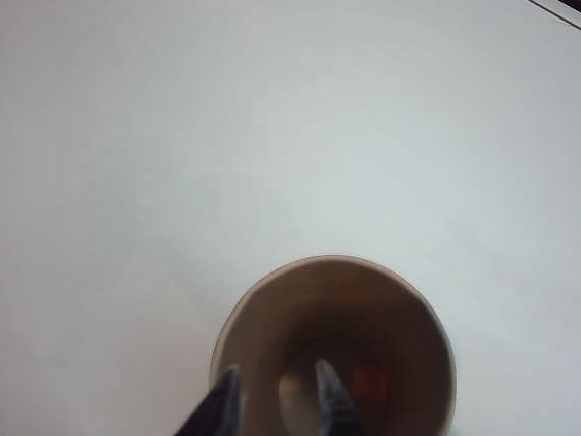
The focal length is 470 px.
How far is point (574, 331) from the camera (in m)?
0.24
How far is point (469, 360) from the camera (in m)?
0.24
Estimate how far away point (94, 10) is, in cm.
36.7
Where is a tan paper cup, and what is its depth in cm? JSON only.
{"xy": [341, 310], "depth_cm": 20.2}
